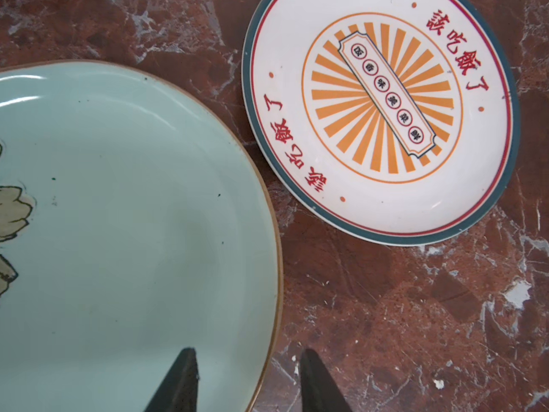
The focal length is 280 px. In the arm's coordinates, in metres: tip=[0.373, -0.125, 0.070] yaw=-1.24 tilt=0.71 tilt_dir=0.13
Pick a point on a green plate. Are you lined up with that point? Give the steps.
Green plate: at (112, 216)
Spot straight below the gripper: (238, 339)
Offset right in the image ≈ -0.065 m
Offset up in the image ≈ 0.055 m
Image right, in the arm's axes = (cos(yaw), sin(yaw)) = (cos(-1.24), sin(-1.24)) = (0.325, -0.946)
Image up, in the arm's axes = (-sin(yaw), cos(yaw)) = (0.946, 0.325)
Move = offset right * image right + offset up * image up = -0.065 * (0.325, -0.946) + 0.055 * (0.946, 0.325) = (0.031, 0.079) m
Goal = tip + move = (0.373, -0.125) + (0.031, 0.079) = (0.404, -0.046) m
Distance to move = sqrt(0.031^2 + 0.079^2) = 0.085 m
Lined up (within 0.02 m)? 0.085 >= 0.02, so no
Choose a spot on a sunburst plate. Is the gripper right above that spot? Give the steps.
Sunburst plate: at (380, 98)
Spot straight below the gripper: (238, 339)
Offset right in the image ≈ 0.092 m
Offset up in the image ≈ 0.131 m
Image right, in the arm's axes = (cos(yaw), sin(yaw)) = (cos(-1.24), sin(-1.24)) = (0.325, -0.946)
Image up, in the arm's axes = (-sin(yaw), cos(yaw)) = (0.946, 0.325)
Move = offset right * image right + offset up * image up = 0.092 * (0.325, -0.946) + 0.131 * (0.946, 0.325) = (0.154, -0.044) m
Goal = tip + move = (0.373, -0.125) + (0.154, -0.044) = (0.527, -0.169) m
Distance to move = sqrt(0.154^2 + (-0.044)^2) = 0.160 m
Lined up (within 0.02 m)? 0.160 >= 0.02, so no
